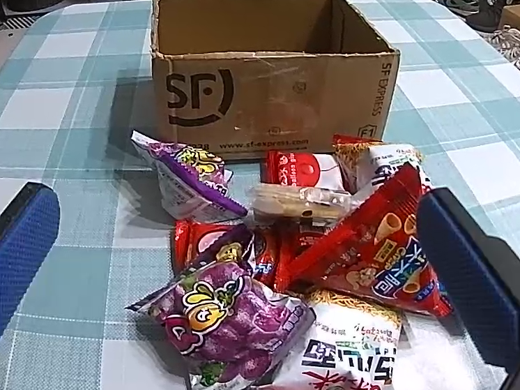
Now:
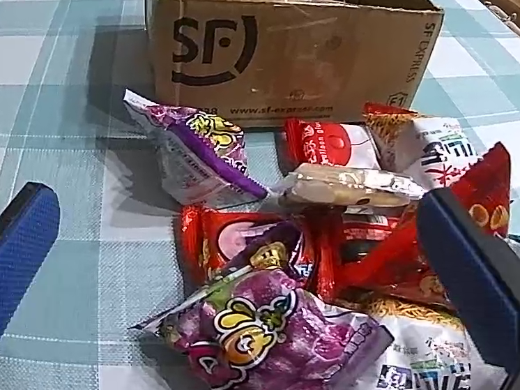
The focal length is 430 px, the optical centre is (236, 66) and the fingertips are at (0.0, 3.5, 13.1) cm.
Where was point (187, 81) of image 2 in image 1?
[182, 123]
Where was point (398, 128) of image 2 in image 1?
[358, 155]
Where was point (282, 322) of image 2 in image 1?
[232, 300]
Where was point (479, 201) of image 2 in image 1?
[392, 211]
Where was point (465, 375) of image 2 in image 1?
[389, 357]
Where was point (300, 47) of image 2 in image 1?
[271, 92]
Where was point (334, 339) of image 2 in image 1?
[271, 315]
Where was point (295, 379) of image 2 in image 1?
[242, 347]
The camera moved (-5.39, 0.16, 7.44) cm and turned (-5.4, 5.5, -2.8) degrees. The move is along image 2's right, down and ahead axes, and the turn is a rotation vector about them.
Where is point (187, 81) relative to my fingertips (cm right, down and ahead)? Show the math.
Match in image 1: (182, 123)
Lens distortion: small
Without the rotation = (182, 123) rotated by (5.4, -5.5, 2.8) degrees = (138, 79)
Shift in x = 138 - 187 = -49 px
Pixels from centre = 138 - 236 = -98 px
Depth = (focal length × move right - pixels from centre × move ahead) / shift = (430 × (-5.39) - (-98) × 7.44) / (-49) = (-2317.7 - (-729.12)) / (-49) = -1588.58 / (-49) = 32.4 cm
Right of the camera = (x - centre x) × depth / focal length = (187 - 236) × 32.4 / 430 = -3.7 cm
Down from the camera = (y - centre y) × depth / focal length = (81 - 66) × 32.4 / 430 = 1.1 cm
Offset = (right, down, depth) - fingertips = (-3.7, 1.1, 32.4) - (0.0, 3.5, 13.1) = (-3.7, -2.4, 19.3) cm
Between the fingers? no
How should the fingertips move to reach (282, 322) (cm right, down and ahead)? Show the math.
Match in image 1: (232, 300)
Lens distortion: too large to triangulate
Depth by eye ≈ 17.4 cm
Right of the camera ≈ 2.2 cm
Down from the camera ≈ 11.9 cm
Offset = (right, down, depth) - fingertips = (2.2, 11.9, 17.4) - (0.0, 3.5, 13.1) = (2.2, 8.4, 4.3) cm
Between the fingers? no
